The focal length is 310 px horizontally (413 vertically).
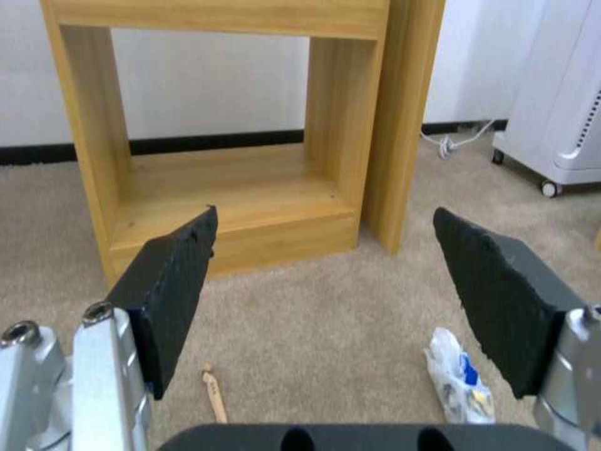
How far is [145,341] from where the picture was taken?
0.082m

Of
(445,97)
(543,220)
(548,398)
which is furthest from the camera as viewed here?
(445,97)

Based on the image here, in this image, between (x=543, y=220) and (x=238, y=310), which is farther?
(x=543, y=220)

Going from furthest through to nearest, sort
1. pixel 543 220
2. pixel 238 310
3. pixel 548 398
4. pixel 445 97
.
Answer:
1. pixel 445 97
2. pixel 543 220
3. pixel 238 310
4. pixel 548 398

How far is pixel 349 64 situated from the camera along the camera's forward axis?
73.3 centimetres

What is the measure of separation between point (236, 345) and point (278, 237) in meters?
0.225

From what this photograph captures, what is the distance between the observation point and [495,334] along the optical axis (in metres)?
0.098

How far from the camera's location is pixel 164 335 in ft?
0.292

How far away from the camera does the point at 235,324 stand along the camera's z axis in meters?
0.627

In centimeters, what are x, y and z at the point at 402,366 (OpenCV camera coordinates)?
(19.9, 20.8, 59.5)

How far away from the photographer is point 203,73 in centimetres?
113.2

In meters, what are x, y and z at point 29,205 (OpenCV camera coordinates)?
(-0.717, -0.041, 0.793)

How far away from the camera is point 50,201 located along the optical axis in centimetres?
80.9

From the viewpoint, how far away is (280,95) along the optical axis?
49.03 inches

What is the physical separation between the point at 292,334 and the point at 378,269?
0.285 m

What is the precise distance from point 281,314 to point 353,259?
0.810ft

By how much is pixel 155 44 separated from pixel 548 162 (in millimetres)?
1437

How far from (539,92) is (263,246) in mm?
1091

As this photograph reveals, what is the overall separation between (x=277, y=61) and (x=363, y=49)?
1.976ft

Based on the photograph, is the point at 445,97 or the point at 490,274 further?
the point at 445,97

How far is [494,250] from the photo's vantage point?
99 millimetres

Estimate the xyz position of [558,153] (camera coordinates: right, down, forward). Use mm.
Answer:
(903, -191, 1053)

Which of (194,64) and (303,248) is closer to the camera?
(303,248)
